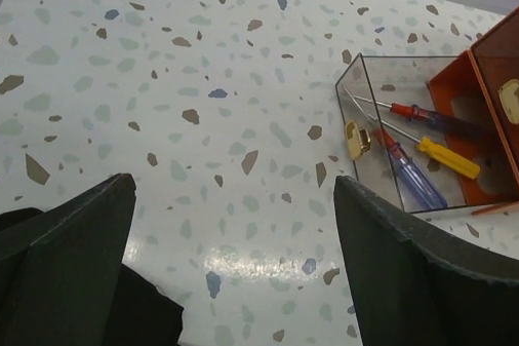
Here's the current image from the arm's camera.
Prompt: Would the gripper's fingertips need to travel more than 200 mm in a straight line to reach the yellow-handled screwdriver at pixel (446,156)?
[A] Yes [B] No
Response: A

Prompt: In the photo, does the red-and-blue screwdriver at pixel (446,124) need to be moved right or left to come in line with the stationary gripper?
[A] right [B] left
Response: B

